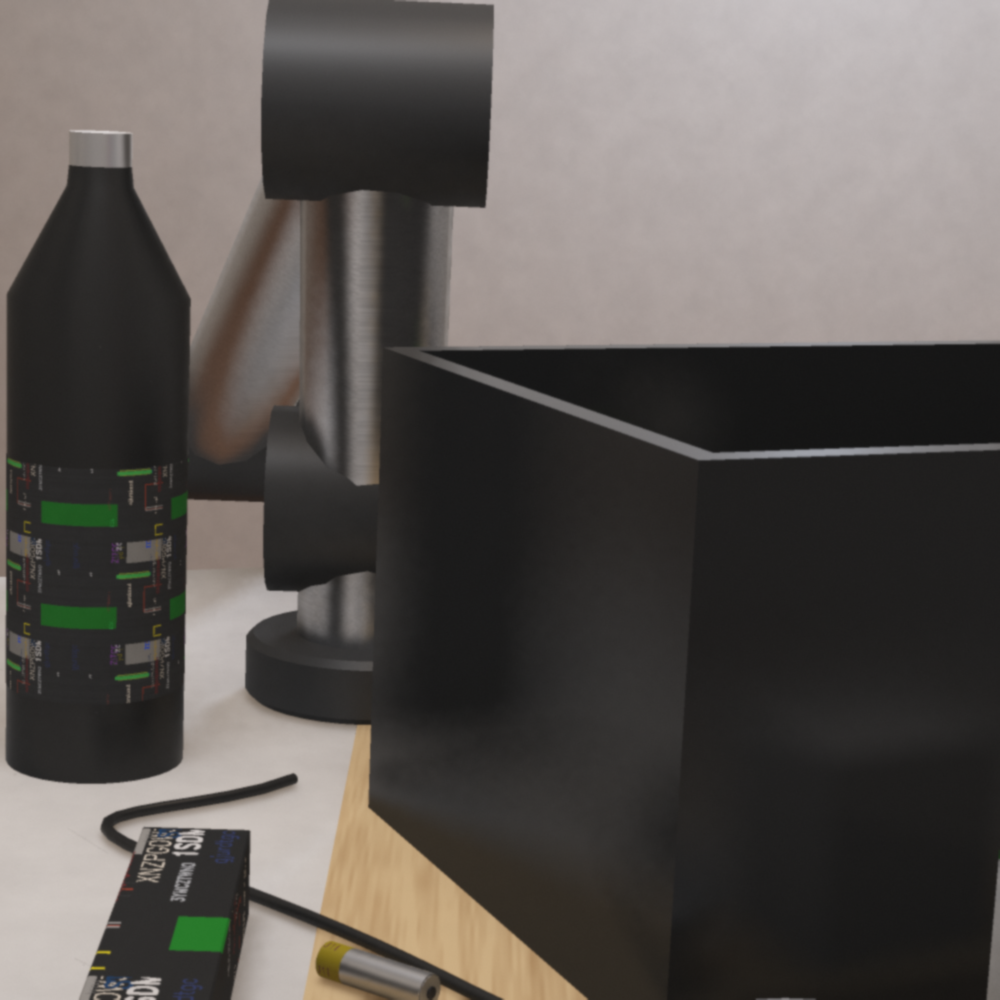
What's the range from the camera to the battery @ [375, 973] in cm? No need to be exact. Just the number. 86
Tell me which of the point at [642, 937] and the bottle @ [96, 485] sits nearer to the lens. point at [642, 937]
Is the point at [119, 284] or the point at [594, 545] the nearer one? point at [594, 545]
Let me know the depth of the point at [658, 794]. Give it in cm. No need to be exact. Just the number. 82
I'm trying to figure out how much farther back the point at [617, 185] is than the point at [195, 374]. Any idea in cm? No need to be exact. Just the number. 299
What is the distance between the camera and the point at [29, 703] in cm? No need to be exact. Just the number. 111
